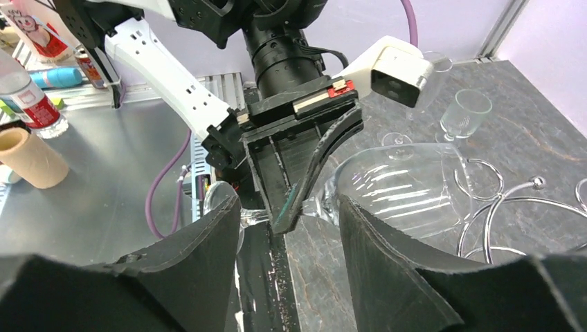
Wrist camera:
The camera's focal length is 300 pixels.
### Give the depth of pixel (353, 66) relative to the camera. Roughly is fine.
23 cm

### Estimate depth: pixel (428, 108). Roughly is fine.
71 cm

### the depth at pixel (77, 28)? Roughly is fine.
41 cm

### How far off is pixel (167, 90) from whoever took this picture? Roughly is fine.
44 cm

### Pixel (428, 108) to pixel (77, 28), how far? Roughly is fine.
69 cm

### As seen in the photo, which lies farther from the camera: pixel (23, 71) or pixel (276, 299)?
pixel (23, 71)

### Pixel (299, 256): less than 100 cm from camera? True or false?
true

